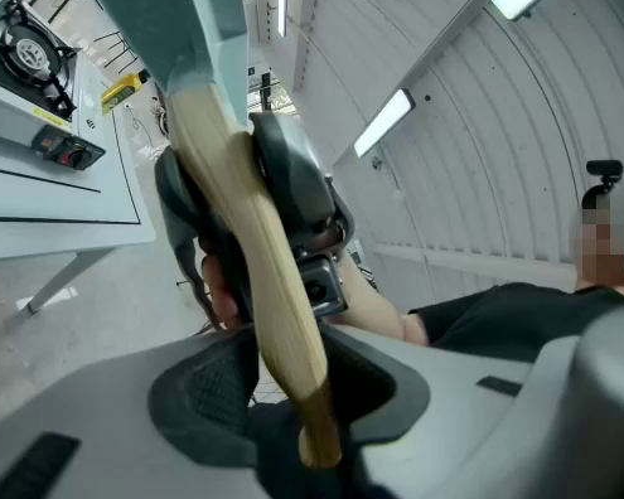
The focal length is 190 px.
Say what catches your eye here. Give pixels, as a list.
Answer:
- stove [8,66]
- handle [259,281]

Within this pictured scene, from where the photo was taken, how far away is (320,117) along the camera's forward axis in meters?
2.842

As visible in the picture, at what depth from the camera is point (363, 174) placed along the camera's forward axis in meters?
2.690

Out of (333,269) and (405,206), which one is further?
(405,206)

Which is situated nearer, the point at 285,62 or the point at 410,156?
the point at 410,156

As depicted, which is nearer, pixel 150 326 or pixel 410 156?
pixel 150 326

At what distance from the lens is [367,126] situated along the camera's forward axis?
1911 mm

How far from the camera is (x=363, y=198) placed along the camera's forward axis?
9.751ft

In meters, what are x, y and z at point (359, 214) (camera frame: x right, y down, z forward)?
(0.843, -0.598, 3.283)

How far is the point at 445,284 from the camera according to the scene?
2.261 meters

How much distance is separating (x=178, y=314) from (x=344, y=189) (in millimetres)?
3096

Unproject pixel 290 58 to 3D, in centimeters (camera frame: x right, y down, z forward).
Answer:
(-25.7, -324.9, 234.3)

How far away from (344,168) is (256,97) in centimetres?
364.5

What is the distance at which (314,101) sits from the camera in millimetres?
2722

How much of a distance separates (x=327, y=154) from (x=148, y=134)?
291.5 cm

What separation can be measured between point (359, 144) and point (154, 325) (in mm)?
2807

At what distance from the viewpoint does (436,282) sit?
239.9 cm

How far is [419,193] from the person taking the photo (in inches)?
80.07
